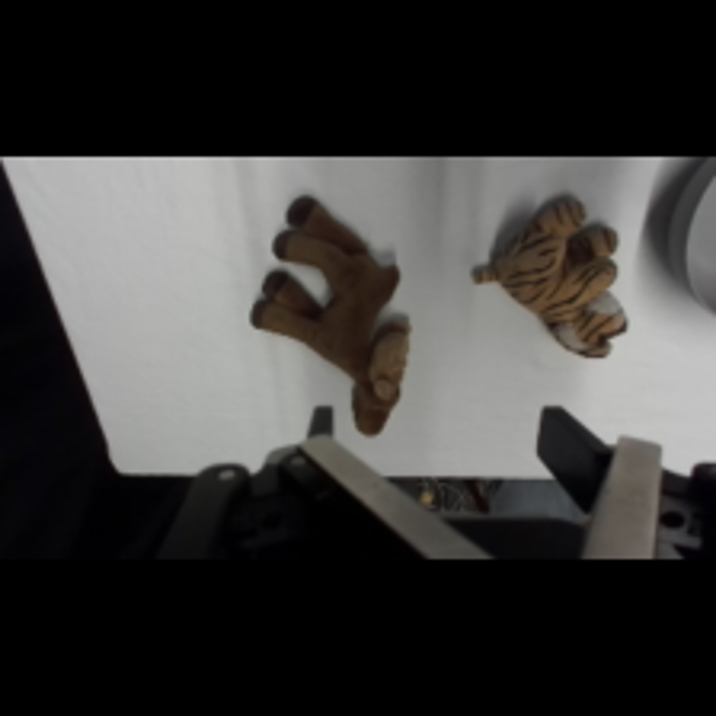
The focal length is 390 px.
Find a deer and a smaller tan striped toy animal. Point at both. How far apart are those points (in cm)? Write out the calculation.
Deer: at (337, 305), depth ≈ 35.4 cm
Smaller tan striped toy animal: at (560, 276), depth ≈ 32.1 cm
Difference in the image plane ≈ 18.8 cm
Depth difference = 35.4 - 32.1 = 3.3 cm
Straight-line distance = √(difference in the image plane² + depth difference²) = √(18.8² + 3.3²) = 19.1 cm
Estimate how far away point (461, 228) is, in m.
0.37
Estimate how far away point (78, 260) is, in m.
0.41
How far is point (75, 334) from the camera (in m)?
0.45
